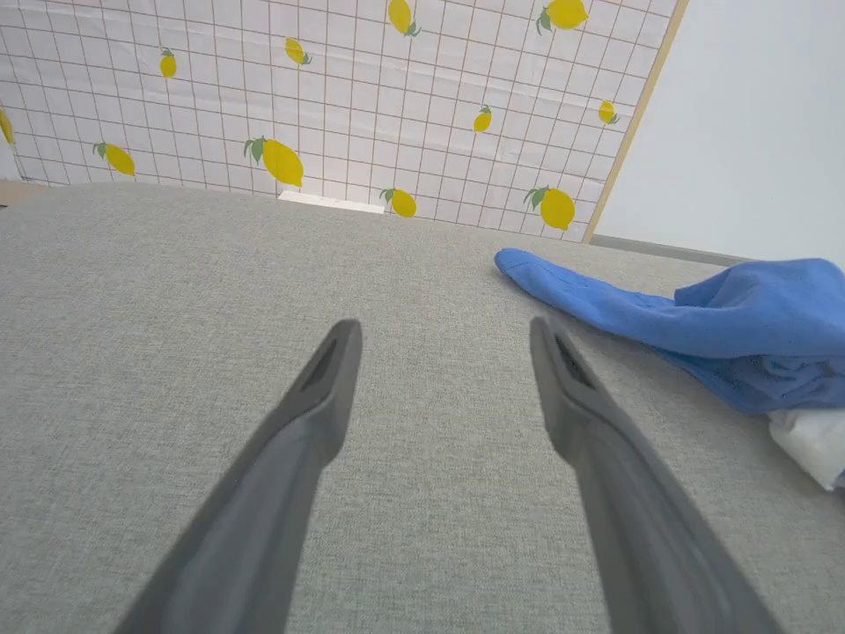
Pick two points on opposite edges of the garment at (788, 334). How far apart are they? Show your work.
Actual size ≈ 10.6 cm
Edges: (739, 410), (835, 265)
Apparent size = √((835 - 739)² + (410 - 265)²) = 174 px
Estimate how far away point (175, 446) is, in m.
0.188
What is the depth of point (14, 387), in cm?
20.2
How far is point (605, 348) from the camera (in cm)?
28.1
